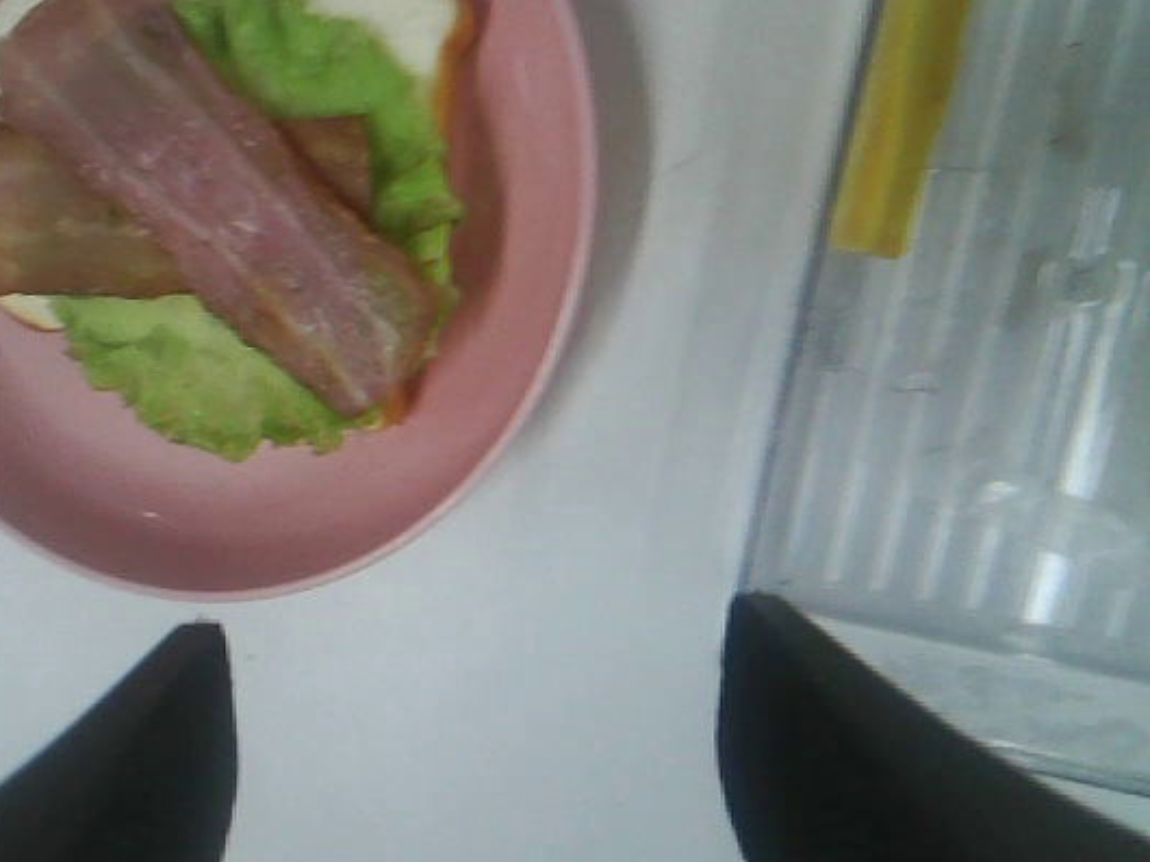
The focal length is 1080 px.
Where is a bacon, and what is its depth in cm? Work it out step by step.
Pixel: (100, 74)
Edges: (37, 8), (407, 378)
Size in the image = √((407 - 37)² + (378 - 8)²) = 523 px
Real size ≈ 13.1 cm
Depth = focal length · real size / size in the image = 1080 · 13.1 / 523 = 27.1 cm
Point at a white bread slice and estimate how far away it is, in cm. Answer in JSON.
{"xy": [424, 22], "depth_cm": 25.9}
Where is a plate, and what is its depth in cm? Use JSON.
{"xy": [148, 511], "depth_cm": 30.7}
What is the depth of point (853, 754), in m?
0.09
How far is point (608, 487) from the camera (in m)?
0.29
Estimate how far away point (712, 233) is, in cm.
27.6
